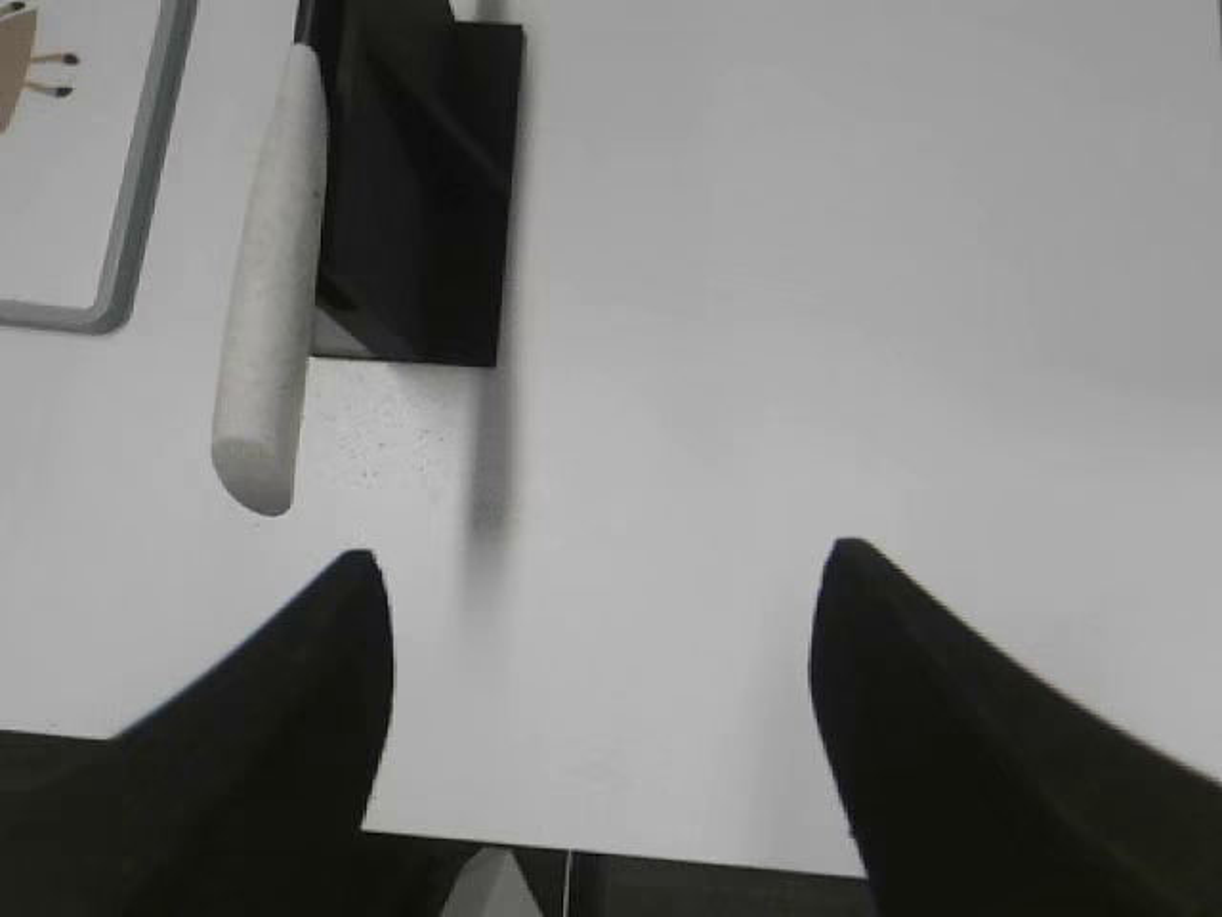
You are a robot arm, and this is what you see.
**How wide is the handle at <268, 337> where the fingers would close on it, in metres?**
0.020 m

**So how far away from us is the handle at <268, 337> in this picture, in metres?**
0.244 m

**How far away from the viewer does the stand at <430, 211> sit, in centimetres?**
38.0 cm

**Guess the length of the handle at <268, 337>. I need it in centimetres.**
13.1 cm

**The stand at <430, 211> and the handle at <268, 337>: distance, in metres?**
0.151 m

